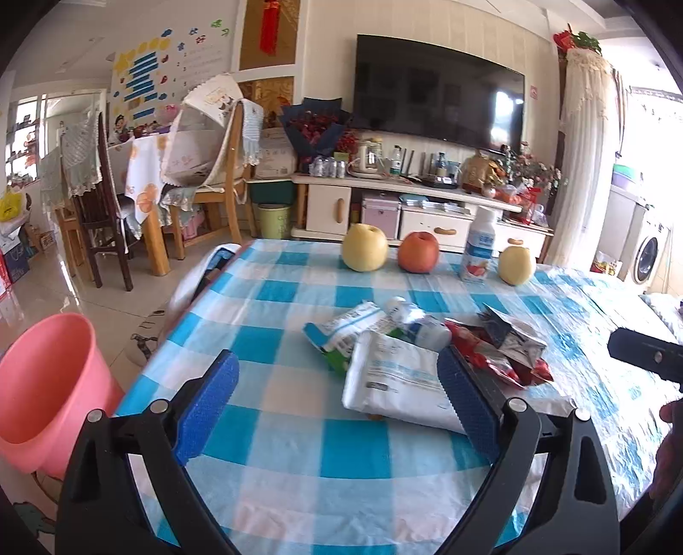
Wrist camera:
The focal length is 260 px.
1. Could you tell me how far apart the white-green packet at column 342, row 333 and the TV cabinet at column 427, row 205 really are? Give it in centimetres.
approximately 139.9 centimetres
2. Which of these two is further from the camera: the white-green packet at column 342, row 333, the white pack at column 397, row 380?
the white-green packet
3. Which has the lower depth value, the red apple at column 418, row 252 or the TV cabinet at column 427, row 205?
the red apple
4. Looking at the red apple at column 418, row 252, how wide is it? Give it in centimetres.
approximately 7.4 centimetres
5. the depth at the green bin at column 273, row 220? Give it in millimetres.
approximately 1586 millimetres
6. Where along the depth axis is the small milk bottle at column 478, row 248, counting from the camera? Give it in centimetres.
approximately 40.1 centimetres
